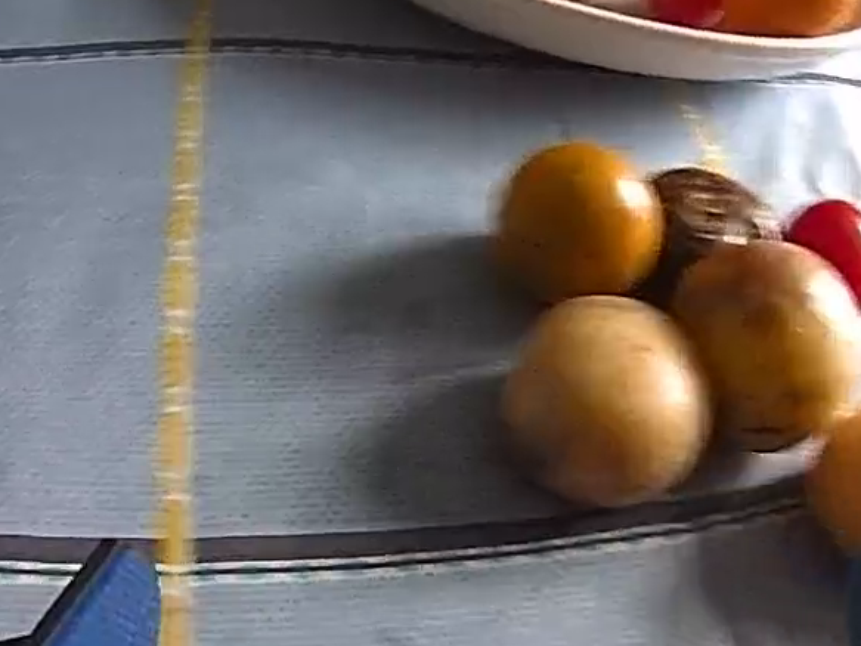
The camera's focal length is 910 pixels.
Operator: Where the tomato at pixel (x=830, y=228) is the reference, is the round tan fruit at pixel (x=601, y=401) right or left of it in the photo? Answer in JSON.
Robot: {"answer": "left"}
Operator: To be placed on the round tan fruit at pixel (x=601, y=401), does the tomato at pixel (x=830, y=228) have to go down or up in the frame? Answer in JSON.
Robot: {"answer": "down"}
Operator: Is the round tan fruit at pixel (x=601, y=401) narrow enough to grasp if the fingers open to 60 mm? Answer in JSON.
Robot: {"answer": true}
